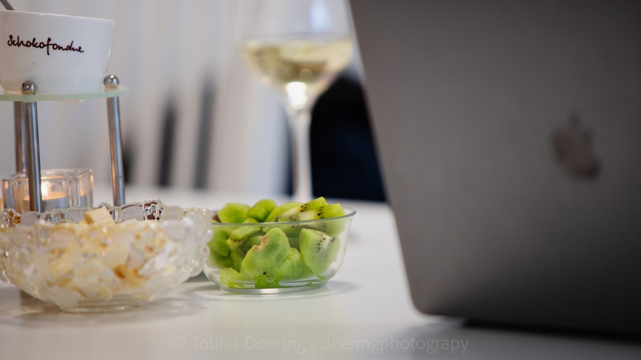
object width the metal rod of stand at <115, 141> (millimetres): 10
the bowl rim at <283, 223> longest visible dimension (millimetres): 129
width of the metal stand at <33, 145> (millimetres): 104
